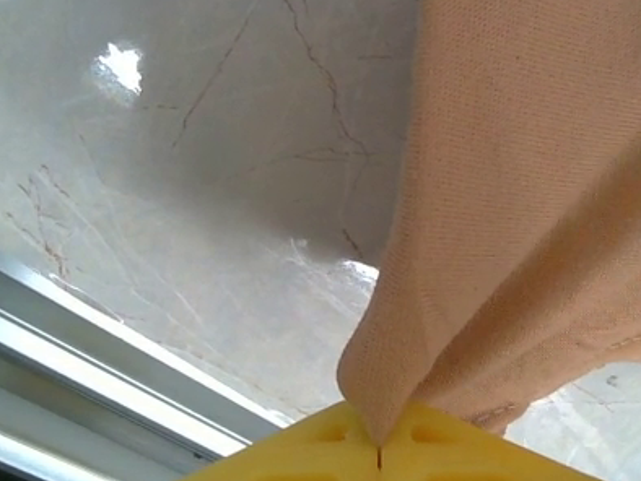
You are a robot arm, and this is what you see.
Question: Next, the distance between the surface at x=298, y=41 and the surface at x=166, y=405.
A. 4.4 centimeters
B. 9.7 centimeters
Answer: B. 9.7 centimeters

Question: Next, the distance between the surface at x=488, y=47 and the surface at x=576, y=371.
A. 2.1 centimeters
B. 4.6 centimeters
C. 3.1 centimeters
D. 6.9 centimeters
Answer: D. 6.9 centimeters

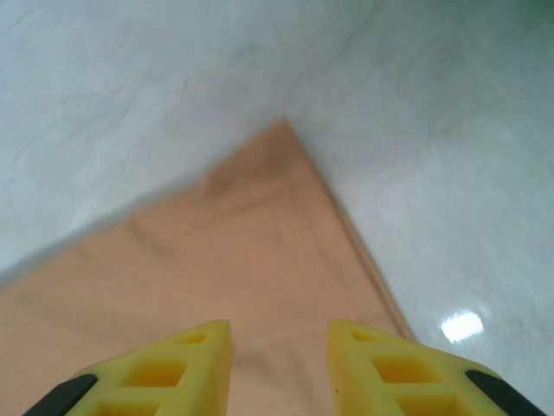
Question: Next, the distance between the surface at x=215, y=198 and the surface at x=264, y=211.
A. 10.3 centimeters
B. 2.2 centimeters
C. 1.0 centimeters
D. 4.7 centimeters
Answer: B. 2.2 centimeters

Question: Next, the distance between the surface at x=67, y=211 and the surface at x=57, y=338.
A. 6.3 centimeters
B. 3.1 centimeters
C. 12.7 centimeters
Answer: A. 6.3 centimeters

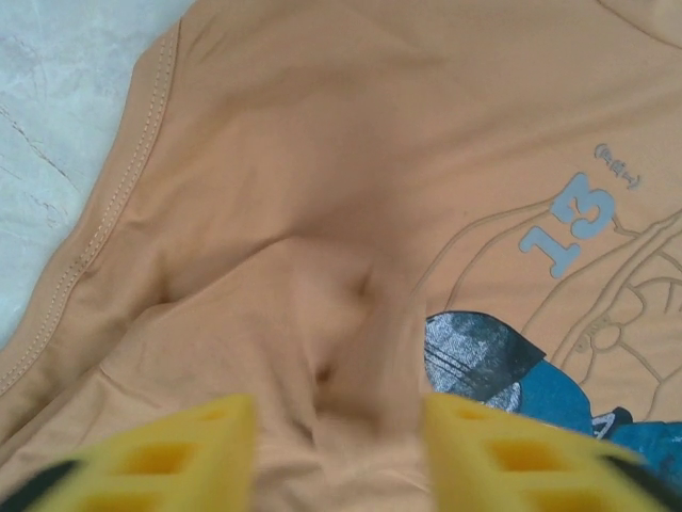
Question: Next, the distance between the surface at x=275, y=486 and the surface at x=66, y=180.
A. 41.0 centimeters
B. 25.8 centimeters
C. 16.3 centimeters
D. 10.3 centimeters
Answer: C. 16.3 centimeters

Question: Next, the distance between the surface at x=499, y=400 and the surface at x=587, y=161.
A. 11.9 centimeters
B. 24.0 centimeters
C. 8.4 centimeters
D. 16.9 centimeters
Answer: A. 11.9 centimeters

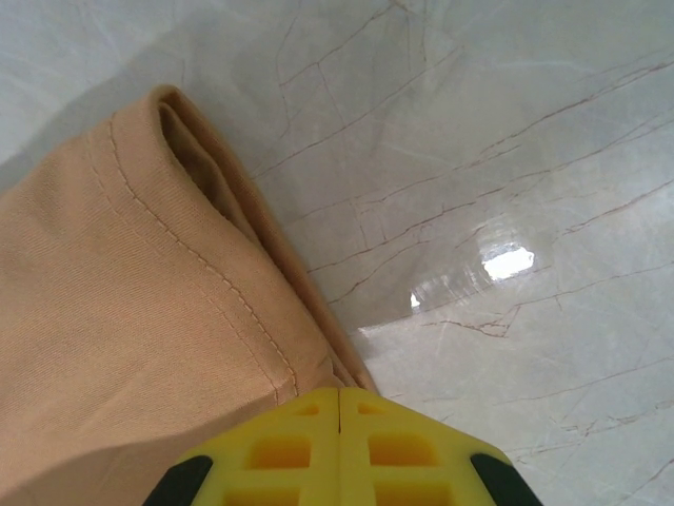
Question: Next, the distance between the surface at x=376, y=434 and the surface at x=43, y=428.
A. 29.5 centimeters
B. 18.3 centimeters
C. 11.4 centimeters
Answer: C. 11.4 centimeters

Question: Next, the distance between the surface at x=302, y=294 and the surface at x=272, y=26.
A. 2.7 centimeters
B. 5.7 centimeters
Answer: B. 5.7 centimeters

